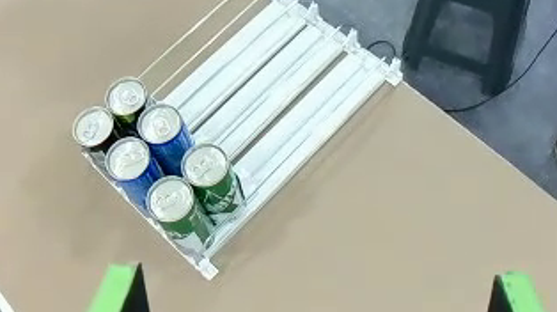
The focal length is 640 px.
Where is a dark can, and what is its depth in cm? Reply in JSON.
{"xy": [128, 162], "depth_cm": 68.4}
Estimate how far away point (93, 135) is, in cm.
72.3
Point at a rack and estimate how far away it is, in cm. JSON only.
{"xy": [279, 89], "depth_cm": 87.6}
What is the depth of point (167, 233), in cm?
70.4
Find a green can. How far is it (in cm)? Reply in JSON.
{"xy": [208, 171], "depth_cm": 67.5}
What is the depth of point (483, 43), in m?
1.885
